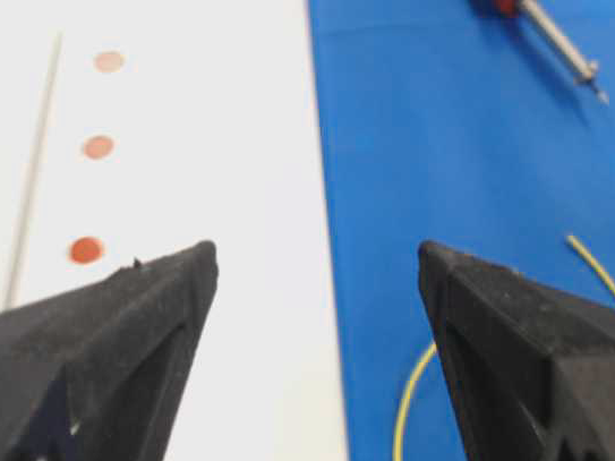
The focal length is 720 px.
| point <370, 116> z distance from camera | 15.9 inches. |
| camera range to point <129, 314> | 3.9 inches. |
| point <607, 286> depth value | 13.4 inches. |
